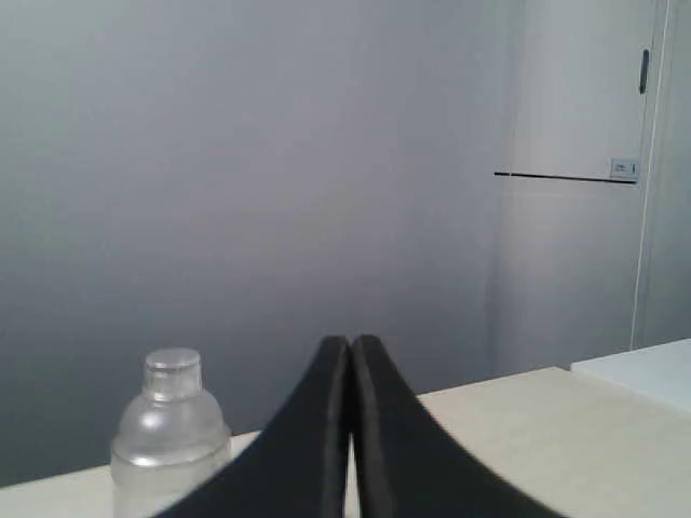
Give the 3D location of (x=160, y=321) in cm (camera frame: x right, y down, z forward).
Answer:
(-32.3, 15.2, 94.1)

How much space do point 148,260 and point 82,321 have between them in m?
0.140

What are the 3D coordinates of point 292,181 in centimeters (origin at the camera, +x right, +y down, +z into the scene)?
(-9.9, -10.3, 102.5)

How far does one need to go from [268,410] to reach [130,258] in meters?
0.407

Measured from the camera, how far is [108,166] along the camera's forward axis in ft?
2.862

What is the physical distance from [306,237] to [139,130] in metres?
0.360

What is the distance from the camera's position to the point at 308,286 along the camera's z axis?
42.17 inches

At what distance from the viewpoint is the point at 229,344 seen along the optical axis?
1.007 metres

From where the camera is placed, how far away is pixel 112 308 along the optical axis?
0.902 meters

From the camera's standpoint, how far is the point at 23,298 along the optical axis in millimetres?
836

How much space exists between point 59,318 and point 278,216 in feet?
1.325

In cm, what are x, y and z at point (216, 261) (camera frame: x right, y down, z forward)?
(-23.3, 4.9, 97.5)

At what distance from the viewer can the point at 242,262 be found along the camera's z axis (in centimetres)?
99.8

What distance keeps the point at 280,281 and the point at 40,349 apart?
1.357 feet

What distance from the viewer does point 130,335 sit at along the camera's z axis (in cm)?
92.0

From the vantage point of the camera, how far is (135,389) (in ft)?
3.068

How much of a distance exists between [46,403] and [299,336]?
44.7 cm

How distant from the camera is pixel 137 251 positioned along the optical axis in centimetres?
90.9
